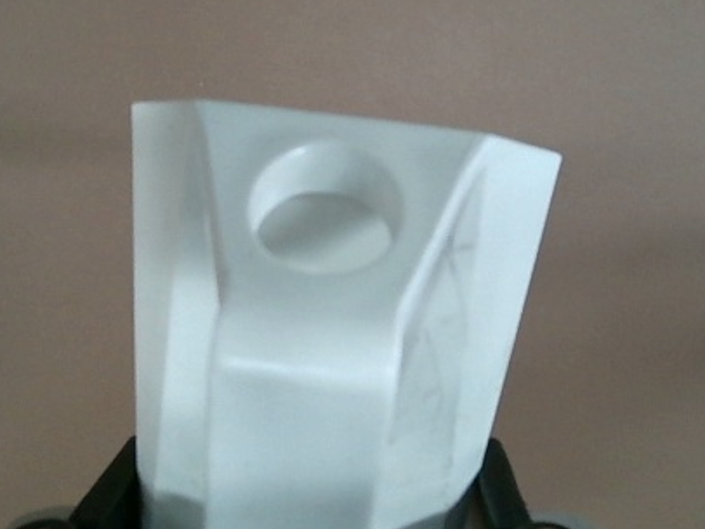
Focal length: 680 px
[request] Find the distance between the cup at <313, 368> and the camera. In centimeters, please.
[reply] 9.2
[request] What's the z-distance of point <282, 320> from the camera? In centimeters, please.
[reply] 9.3
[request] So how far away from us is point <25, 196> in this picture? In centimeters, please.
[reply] 41.6
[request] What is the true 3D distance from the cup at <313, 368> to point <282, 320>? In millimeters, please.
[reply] 8
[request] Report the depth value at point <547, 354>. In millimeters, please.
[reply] 572
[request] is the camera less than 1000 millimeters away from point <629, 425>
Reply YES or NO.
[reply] YES
